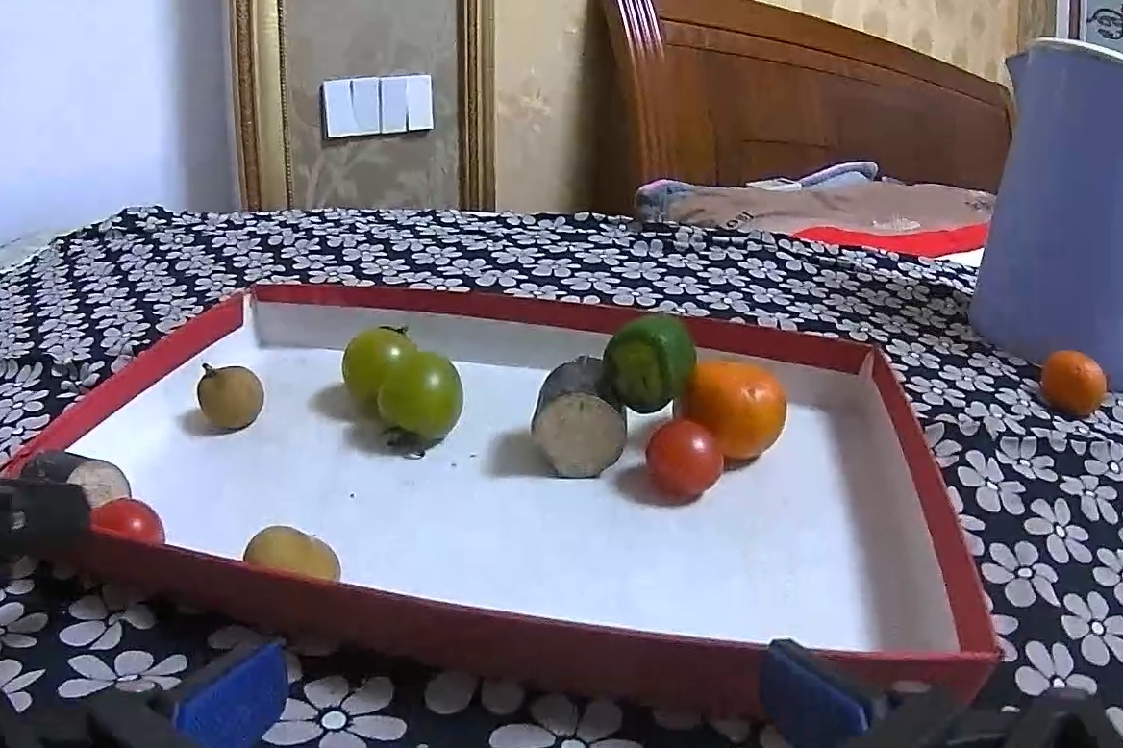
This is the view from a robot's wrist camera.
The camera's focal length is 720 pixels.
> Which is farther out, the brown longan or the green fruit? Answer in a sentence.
Comparing the green fruit and the brown longan, the more distant object is the brown longan.
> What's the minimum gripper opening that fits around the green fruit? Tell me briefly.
The green fruit has a width of 36 mm.
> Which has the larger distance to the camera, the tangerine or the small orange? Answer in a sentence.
Checking the tangerine against the small orange, the farther from the camera turns out to be the small orange.
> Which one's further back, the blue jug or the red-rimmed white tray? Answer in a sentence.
When the blue jug and the red-rimmed white tray are compared by camera distance, the farther is the blue jug.
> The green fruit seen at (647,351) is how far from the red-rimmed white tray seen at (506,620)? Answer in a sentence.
Taking depth into account, the red-rimmed white tray and the green fruit are 124 mm apart.
